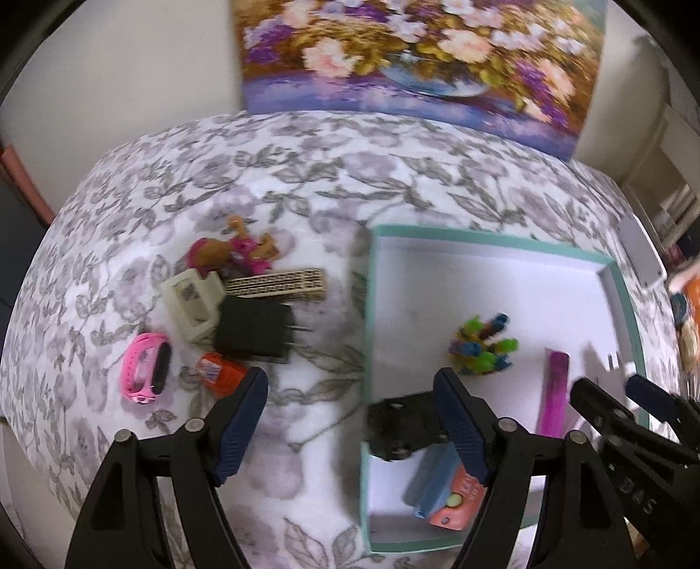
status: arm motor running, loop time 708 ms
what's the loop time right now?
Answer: 708 ms
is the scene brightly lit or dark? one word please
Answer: bright
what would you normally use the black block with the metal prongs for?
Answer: it plugs into a wall socket to power or charge a device.
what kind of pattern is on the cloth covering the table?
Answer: grey flowers and leaves on white
Distance of the surface at (260, 346) from the lens?
Answer: Somewhere near 16.9 centimetres.
Distance from camera to the spot at (280, 285) minus distance to the surface at (286, 482): what is it?
Answer: by 4.9 centimetres
Which sits closer to the camera, the black adapter at (256, 333) or the brown-pink toy at (236, 254), in this frame?
Answer: The black adapter is closer to the camera.
What's the z-distance of the cream holder at (193, 302) from the camera?
Answer: Approximately 18.1 centimetres.
